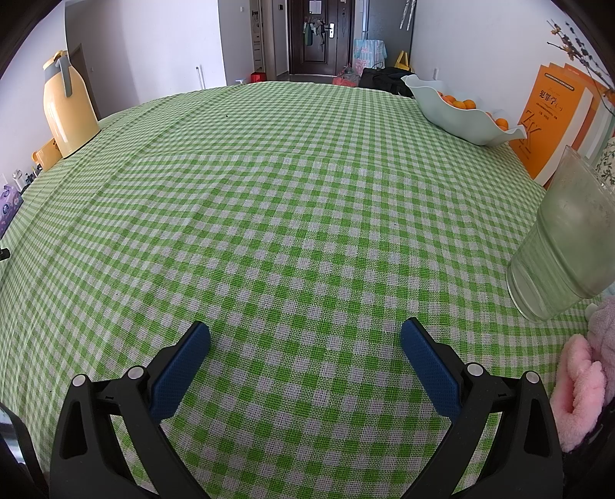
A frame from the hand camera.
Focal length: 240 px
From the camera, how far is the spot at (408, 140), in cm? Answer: 24.0 centimetres
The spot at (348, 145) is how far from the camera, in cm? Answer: 22.8 centimetres
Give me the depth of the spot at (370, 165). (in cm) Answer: 20.6 centimetres
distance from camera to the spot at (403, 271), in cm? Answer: 13.9 centimetres
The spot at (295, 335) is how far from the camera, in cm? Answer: 11.7 centimetres
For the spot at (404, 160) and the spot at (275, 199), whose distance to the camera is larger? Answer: the spot at (404, 160)
